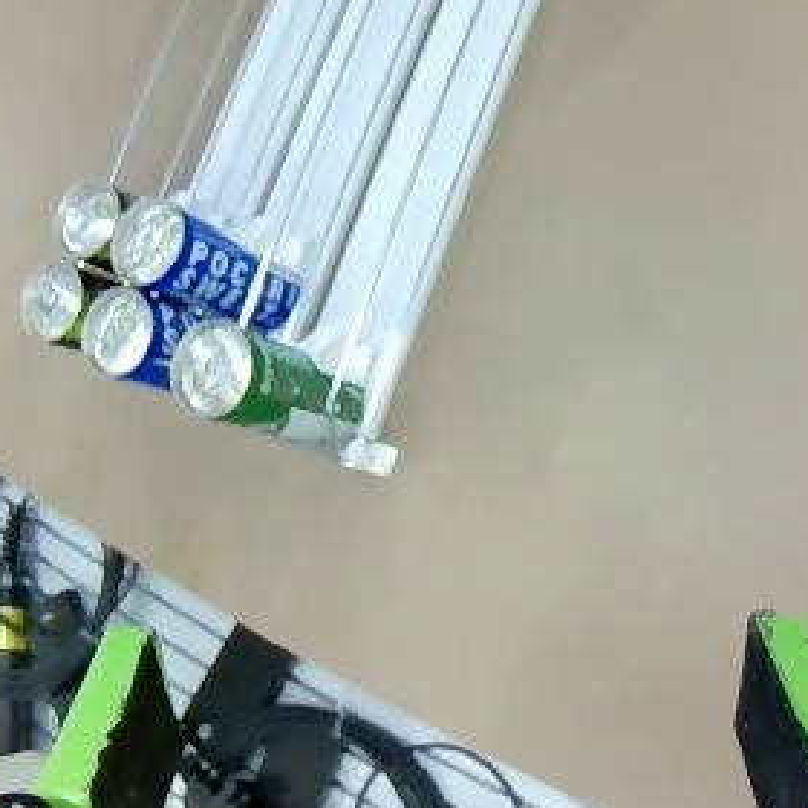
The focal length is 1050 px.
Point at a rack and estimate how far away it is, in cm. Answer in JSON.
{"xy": [339, 157], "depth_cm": 70.0}
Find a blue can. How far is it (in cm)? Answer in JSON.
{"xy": [134, 333], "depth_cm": 56.1}
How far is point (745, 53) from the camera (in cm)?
61.3
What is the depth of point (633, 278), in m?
0.611
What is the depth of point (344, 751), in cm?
75.8
